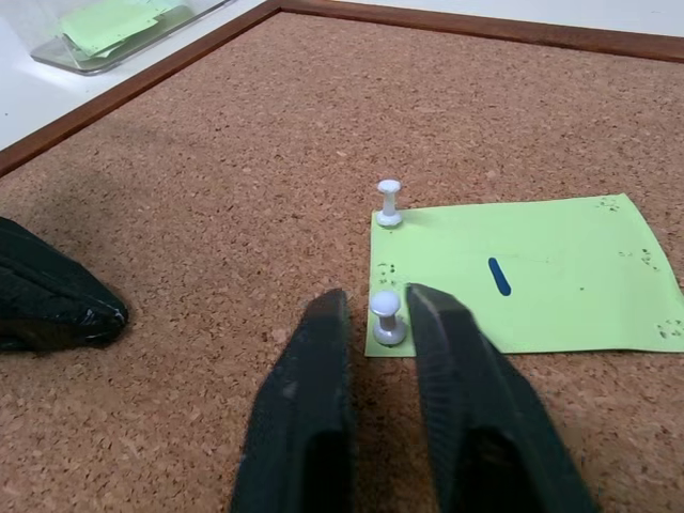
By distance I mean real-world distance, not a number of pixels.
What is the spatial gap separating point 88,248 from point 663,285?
169 millimetres

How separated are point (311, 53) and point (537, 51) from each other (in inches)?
4.28

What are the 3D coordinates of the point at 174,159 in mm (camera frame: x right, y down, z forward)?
(-66, -39, 171)

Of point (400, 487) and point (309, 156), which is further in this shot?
point (309, 156)

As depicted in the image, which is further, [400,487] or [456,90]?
[456,90]

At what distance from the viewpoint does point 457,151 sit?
0.15 m

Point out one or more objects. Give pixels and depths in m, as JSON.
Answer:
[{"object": "white pushpin", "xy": [386, 317], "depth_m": 0.095}, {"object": "light-green square paper note", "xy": [523, 277], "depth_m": 0.108}]

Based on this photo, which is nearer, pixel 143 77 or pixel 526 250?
pixel 526 250

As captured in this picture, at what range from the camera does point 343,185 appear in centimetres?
14.4

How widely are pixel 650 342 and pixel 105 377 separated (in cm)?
13.1

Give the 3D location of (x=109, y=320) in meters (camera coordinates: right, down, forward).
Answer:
(-0.060, 0.017, 0.111)

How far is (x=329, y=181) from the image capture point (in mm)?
147

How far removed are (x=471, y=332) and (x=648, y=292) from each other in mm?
57

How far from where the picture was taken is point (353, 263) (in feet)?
0.40

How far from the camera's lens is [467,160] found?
14.4 cm

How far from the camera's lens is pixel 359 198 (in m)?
0.14

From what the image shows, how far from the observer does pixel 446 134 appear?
15.6cm

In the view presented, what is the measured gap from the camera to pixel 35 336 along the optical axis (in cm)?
10.8
